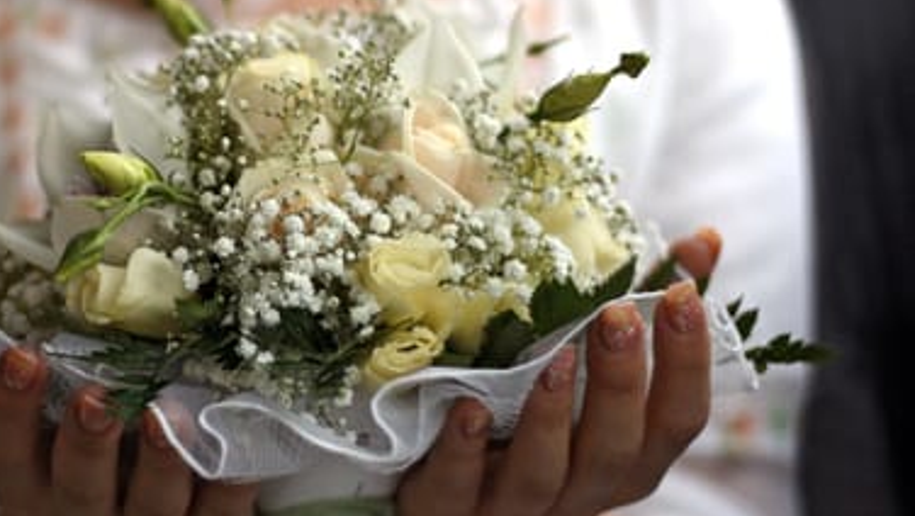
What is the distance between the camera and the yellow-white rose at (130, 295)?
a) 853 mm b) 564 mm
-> a)
